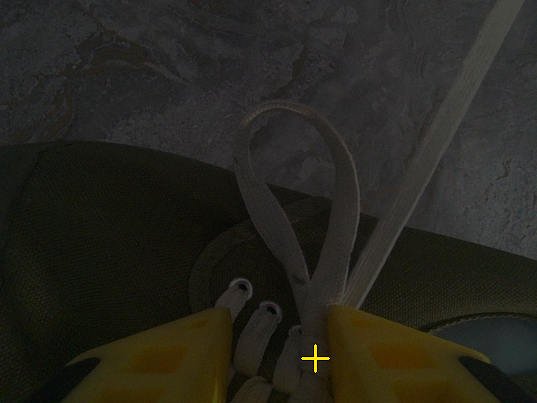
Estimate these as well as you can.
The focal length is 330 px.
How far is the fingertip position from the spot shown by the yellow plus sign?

14 mm in a straight line.

